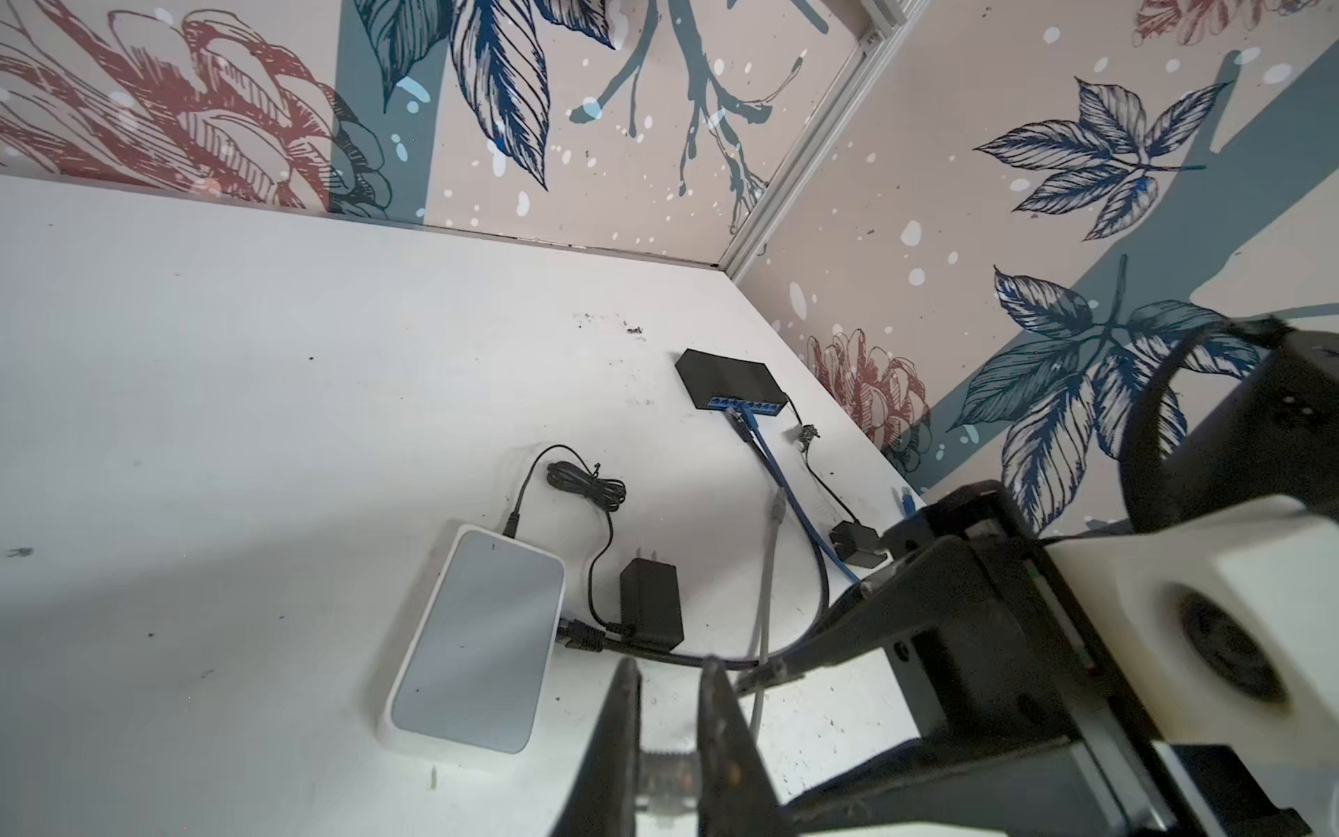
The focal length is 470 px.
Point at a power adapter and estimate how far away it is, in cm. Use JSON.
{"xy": [648, 579], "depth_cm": 31.8}
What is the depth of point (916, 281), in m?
0.72
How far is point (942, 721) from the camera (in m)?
0.16
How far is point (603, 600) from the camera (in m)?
0.32
